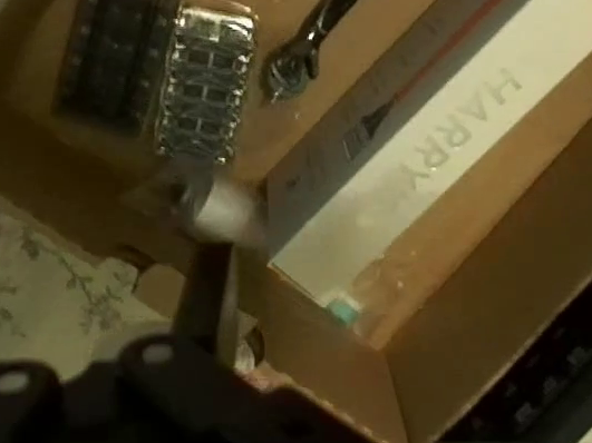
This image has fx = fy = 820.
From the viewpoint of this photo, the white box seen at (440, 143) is 34 cm away.
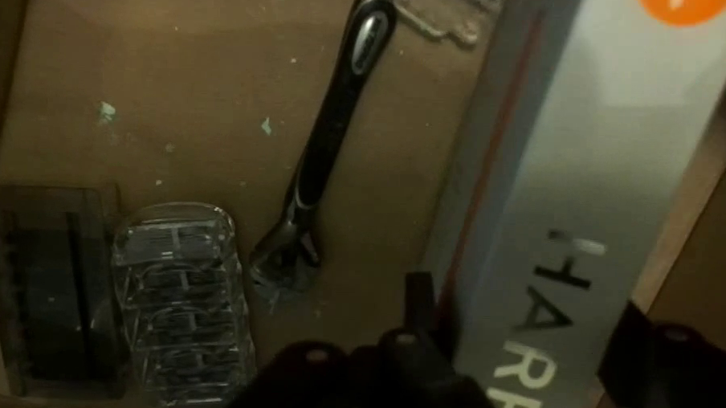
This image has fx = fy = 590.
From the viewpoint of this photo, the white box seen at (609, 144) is 12 cm away.
